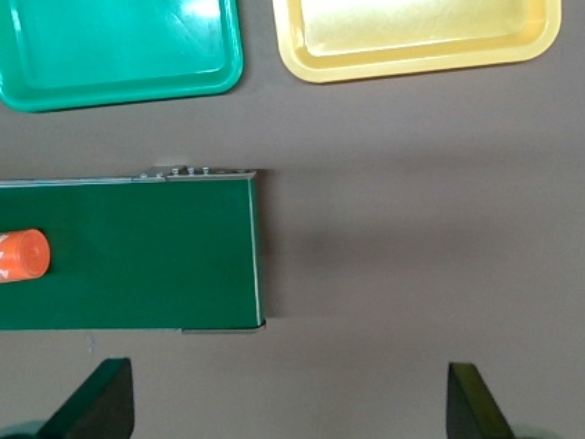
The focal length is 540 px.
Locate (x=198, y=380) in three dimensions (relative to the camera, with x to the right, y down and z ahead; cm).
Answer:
(-10.6, 18.4, 63.9)

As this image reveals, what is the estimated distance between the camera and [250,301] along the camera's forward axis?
21.04 inches

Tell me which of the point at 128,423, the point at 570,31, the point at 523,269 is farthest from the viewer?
the point at 523,269

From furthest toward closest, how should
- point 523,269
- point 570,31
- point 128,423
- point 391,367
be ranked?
point 391,367, point 523,269, point 570,31, point 128,423

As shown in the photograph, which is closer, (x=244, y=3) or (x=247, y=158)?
(x=244, y=3)

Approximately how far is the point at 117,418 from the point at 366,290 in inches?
17.99

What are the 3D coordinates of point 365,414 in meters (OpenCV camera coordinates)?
(0.085, 0.224, 0.629)

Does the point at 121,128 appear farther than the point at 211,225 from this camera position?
Yes

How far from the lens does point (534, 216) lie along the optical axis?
544 millimetres

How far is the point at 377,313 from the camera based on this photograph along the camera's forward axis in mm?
592

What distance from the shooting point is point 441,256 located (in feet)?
1.860

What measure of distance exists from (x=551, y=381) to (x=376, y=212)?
0.278 m

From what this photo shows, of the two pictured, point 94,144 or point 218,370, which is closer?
point 94,144

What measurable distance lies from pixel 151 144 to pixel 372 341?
32.0 centimetres

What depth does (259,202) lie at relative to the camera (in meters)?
0.572

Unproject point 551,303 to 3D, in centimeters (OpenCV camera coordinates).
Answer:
(28.0, 9.2, 56.8)

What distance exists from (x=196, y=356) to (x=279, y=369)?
96 millimetres

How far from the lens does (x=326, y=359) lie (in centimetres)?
61.4

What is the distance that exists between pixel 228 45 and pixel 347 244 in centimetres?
23.8

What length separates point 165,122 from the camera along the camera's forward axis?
1.837 feet

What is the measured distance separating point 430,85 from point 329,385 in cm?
35.2

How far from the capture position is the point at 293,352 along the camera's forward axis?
2.021 ft

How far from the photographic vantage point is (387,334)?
23.54 inches
